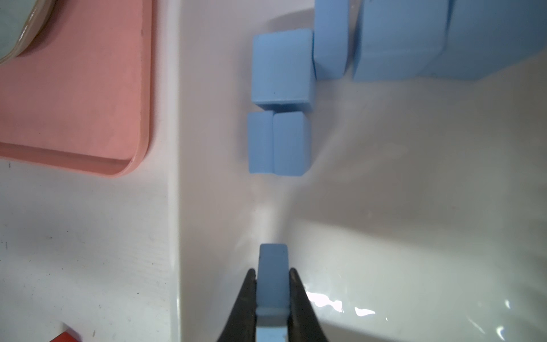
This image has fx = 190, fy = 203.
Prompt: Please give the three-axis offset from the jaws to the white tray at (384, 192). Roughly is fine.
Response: Right 64 mm, up 28 mm and forward 31 mm.

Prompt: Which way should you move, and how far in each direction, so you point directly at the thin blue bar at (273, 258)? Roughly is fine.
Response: Right 0 mm and up 8 mm.

